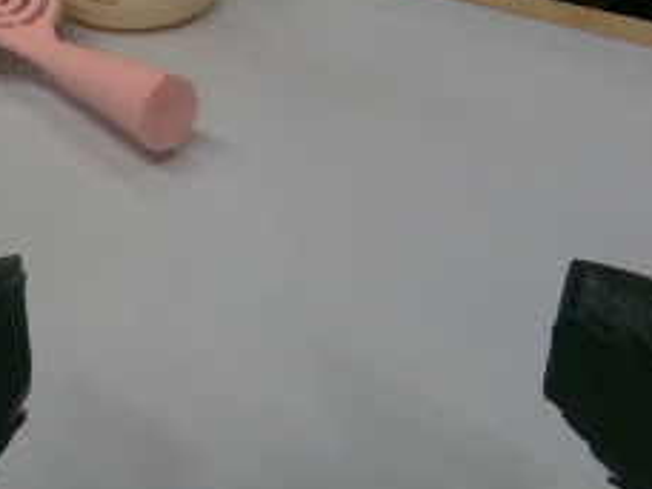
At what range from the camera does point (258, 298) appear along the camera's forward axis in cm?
20.3

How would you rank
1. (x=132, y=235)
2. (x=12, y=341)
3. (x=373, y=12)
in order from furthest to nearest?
(x=373, y=12) → (x=132, y=235) → (x=12, y=341)

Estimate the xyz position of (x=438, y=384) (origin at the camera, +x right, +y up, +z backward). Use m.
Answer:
(0.032, -0.041, -0.187)

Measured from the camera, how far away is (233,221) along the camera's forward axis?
0.756 ft

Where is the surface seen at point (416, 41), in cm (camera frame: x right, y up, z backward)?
(4.8, 11.4, -36.3)

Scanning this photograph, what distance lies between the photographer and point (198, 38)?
0.34 m

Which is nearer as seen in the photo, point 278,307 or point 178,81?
point 278,307

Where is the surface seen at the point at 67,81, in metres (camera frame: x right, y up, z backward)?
(-0.111, 0.070, -0.254)

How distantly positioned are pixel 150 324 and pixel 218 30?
221 mm

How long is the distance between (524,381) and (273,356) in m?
0.07

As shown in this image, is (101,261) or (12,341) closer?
(12,341)

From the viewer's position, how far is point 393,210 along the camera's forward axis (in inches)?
9.68

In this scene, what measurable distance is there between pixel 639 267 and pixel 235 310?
14.3 centimetres

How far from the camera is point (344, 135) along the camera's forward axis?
281 mm

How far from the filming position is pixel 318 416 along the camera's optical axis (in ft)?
0.57

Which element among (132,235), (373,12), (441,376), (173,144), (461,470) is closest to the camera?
(461,470)

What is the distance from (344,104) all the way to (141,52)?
0.374ft

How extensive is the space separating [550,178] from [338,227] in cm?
9.6

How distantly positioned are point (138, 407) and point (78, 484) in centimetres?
2.6

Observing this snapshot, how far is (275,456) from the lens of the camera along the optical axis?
0.534 feet

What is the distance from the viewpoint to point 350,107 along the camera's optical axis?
0.986ft

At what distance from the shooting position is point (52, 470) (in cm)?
15.0

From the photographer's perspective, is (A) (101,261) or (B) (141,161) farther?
(B) (141,161)
